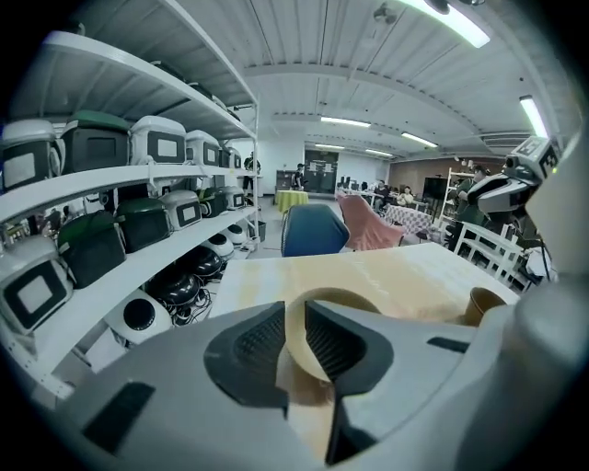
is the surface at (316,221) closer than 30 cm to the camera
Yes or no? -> No.
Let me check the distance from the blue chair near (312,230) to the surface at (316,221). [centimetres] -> Roughly 6.0 cm.
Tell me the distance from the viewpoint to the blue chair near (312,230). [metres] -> 0.759 m, roughly.
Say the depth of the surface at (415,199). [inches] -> Roughly 164.6 in from the viewpoint.
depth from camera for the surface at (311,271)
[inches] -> Somewhere near 11.6 in.
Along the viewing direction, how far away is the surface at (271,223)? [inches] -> 113.7 in, roughly.
